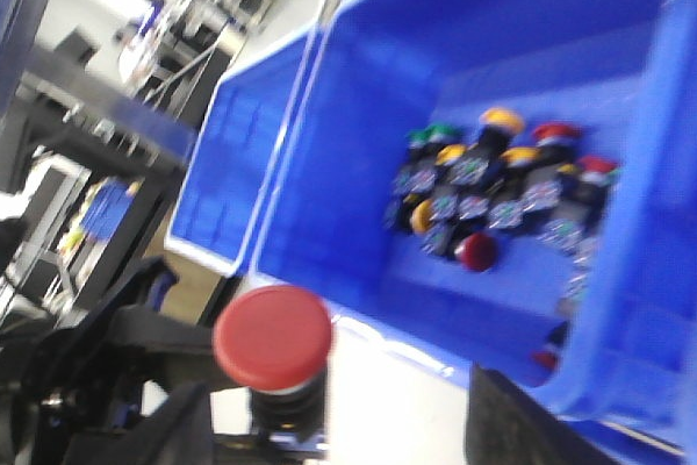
Along where the gripper points, the separation between its tips and the red button near (273, 335) is 6.1 centimeters.
The left/right gap between the gripper fingers and the red button near (273, 335) measures 2.0 centimeters left.
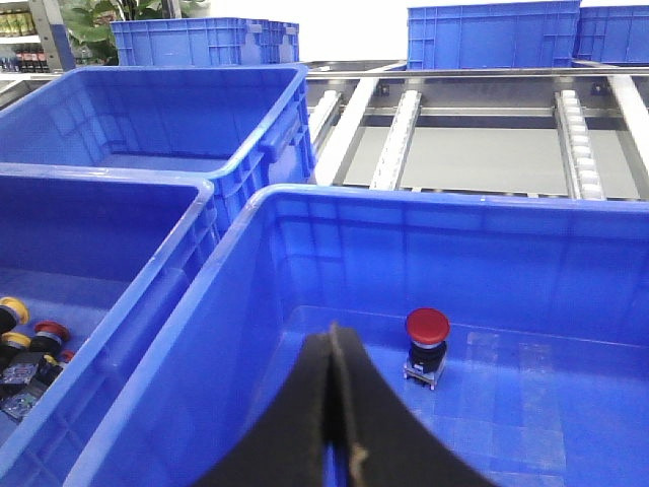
Along where the gripper points, the separation between its tips and the red button near (427, 324) is 29.0 centimeters.
The left/right gap between the gripper fingers and the red button near (427, 324) measures 8.9 centimeters right.
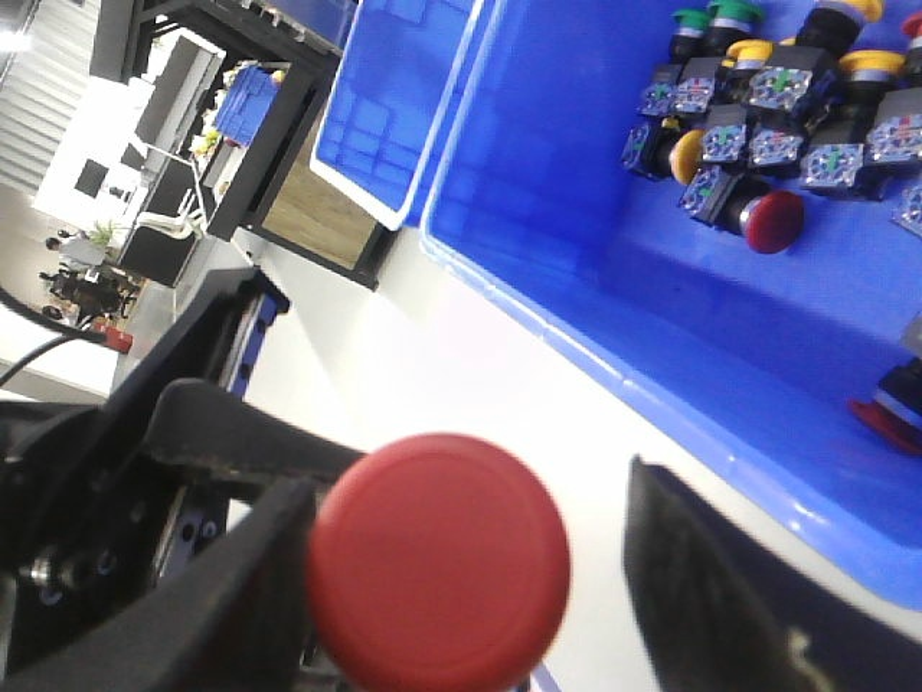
Along where the gripper points, the separation between its tips and the box near (738, 346) is 32.2 centimeters.
The left/right gap between the gripper fingers and the box near (738, 346) measures 17.3 centimeters right.
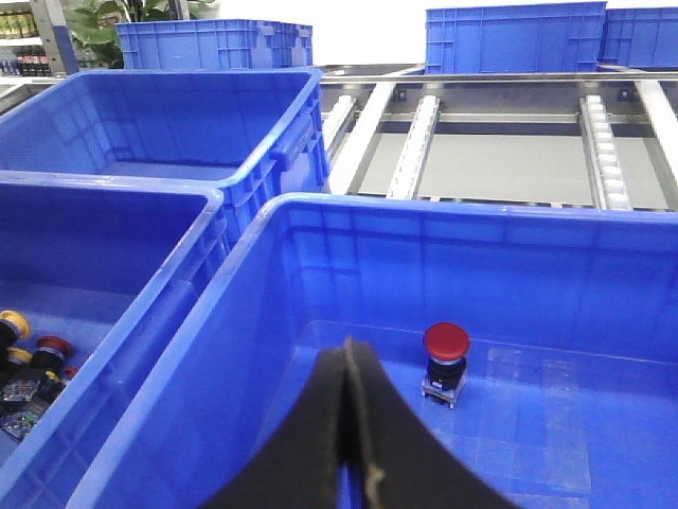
Along where the gripper points, the separation between its tips and the red button near (446, 339) is 29.0 centimeters.
The left/right gap between the gripper fingers and the red button near (446, 339) measures 8.9 centimeters right.
